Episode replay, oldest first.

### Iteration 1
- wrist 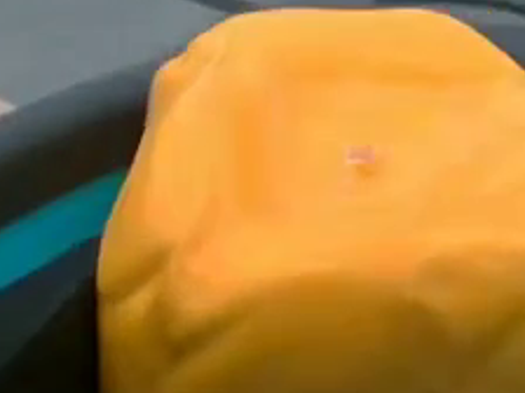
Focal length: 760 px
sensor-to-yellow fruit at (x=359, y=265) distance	72 millimeters
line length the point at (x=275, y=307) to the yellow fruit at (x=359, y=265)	9 millimeters
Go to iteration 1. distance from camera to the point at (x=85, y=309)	88 millimeters

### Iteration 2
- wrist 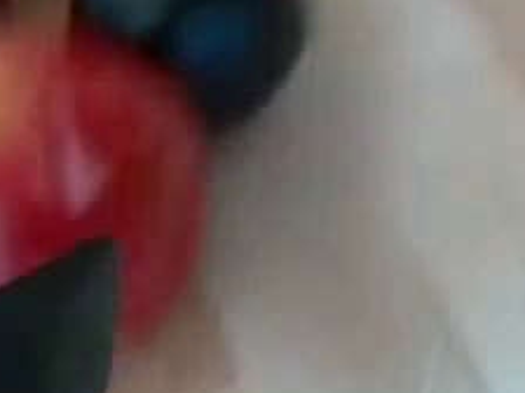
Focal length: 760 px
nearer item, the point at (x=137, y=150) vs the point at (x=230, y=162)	the point at (x=137, y=150)
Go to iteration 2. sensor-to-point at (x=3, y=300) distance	84 millimeters
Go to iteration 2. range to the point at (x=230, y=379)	153 millimeters

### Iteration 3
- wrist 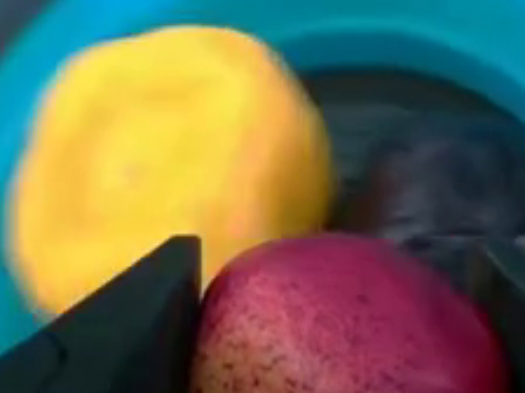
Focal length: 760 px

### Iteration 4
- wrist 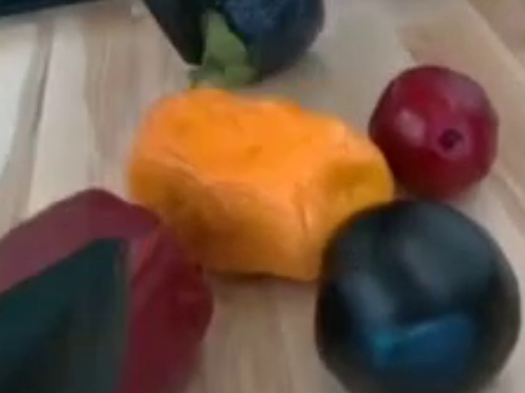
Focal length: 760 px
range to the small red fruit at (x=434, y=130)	258 millimeters
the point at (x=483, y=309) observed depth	190 millimeters

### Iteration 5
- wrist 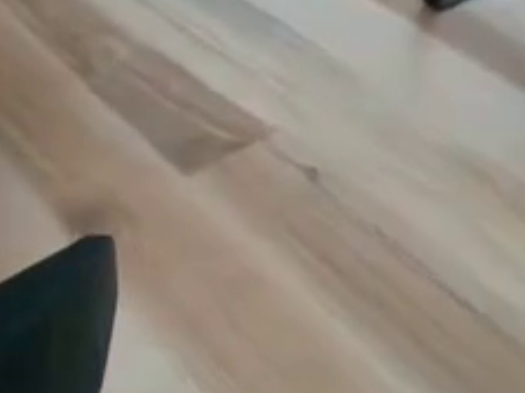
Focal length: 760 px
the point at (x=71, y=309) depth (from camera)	89 millimeters
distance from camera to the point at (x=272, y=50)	313 millimeters
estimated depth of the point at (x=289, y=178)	259 millimeters
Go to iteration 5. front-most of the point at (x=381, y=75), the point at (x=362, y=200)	the point at (x=362, y=200)

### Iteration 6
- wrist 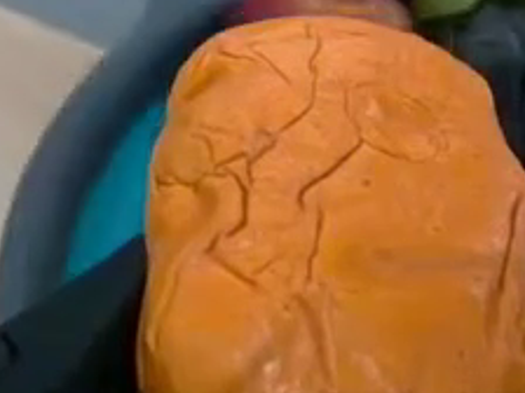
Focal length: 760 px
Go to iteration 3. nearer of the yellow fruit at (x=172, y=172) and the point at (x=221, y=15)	the yellow fruit at (x=172, y=172)
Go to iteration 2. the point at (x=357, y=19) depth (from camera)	203 millimeters
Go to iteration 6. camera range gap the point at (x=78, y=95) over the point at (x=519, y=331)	86 millimeters
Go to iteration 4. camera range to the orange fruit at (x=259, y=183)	226 millimeters
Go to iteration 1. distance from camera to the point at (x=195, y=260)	75 millimeters
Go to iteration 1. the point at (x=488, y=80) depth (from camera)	93 millimeters
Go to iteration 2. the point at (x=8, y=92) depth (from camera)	125 millimeters
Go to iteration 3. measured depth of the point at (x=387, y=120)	181 millimeters
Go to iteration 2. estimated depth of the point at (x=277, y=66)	164 millimeters
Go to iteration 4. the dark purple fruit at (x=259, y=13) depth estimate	326 millimeters
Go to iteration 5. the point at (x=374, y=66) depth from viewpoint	304 millimeters
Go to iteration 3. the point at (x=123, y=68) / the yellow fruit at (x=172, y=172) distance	31 millimeters
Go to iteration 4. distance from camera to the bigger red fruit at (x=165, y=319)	201 millimeters
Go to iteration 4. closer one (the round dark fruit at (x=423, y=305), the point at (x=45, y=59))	the round dark fruit at (x=423, y=305)
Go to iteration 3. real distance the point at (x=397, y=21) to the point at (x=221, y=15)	45 millimeters
